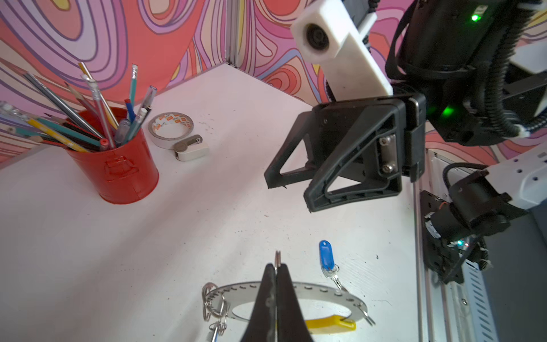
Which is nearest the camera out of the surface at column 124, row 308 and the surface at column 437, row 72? surface at column 437, row 72
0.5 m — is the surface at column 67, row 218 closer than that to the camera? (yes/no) Yes.
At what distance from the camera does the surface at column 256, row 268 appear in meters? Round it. 0.31
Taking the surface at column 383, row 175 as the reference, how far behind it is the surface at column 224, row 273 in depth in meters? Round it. 0.15
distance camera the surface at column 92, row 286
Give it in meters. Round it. 0.25
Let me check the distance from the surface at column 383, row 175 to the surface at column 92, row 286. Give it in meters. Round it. 0.37
